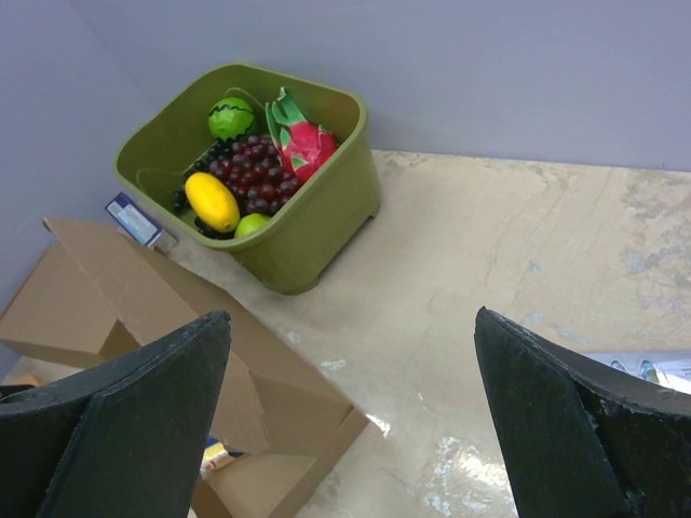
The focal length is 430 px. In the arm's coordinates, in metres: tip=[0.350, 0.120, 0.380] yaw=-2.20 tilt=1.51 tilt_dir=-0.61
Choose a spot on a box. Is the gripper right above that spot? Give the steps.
Box: pixel (286, 254)
Where the gripper would land: (460, 484)
Gap right in the picture: about -0.162 m
Gap up in the picture: about 0.247 m
Picture right, in the arm's axes = (cos(yaw), sin(yaw)) = (cos(-2.20), sin(-2.20)) = (-0.589, -0.808)
Picture up, in the arm's axes = (-sin(yaw), cos(yaw)) = (0.808, -0.589)
Move = gap right * picture right + gap up * picture up = -0.162 * (-0.589, -0.808) + 0.247 * (0.808, -0.589) = (0.295, -0.015) m
New position = tip + move = (0.350, 0.120) + (0.295, -0.015) = (0.645, 0.105) m
Length of the move = sqrt(0.295^2 + (-0.015)^2) = 0.295 m
Lined up (within 0.02 m)? 0.295 >= 0.02, so no
